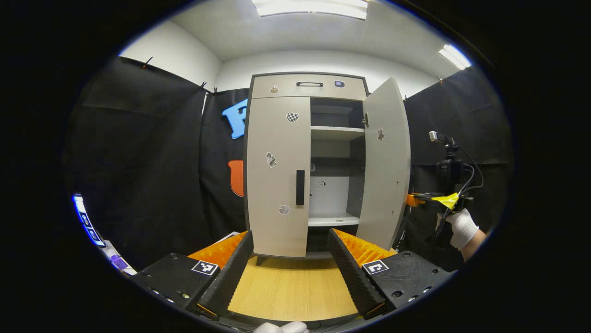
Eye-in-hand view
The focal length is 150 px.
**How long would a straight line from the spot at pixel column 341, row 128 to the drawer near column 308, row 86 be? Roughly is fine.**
25 cm

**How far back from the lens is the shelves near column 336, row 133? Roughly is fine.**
62 cm

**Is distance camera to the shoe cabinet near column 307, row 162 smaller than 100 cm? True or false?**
true

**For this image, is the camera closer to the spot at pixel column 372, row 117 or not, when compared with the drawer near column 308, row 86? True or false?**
true

